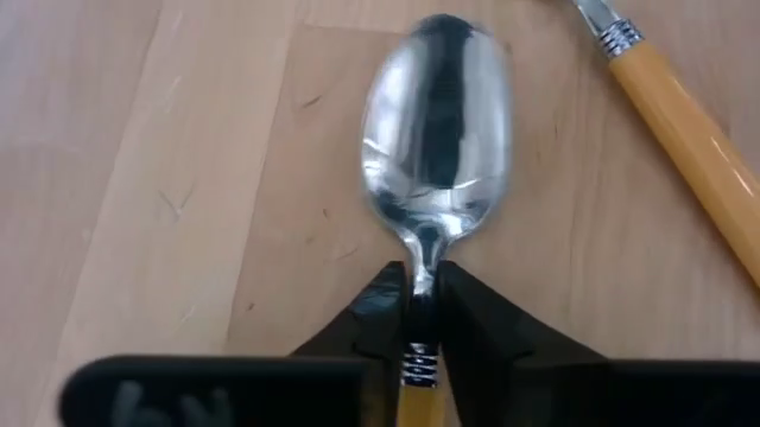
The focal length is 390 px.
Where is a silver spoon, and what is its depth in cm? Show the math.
Position in the image: (436, 142)
Endpoints: (370, 197), (495, 204)
Apparent size = √((495 − 370)² + (204 − 197)²) = 125 px
Physical size ≈ 2.9 cm
Distance = focal length × physical size ÷ apparent size = 390 × 2.9 ÷ 125 = 9.0 cm
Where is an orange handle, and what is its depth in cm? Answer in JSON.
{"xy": [697, 146], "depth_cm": 9.0}
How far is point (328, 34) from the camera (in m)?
0.102
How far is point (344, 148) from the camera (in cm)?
9.5
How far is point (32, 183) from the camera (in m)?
0.097
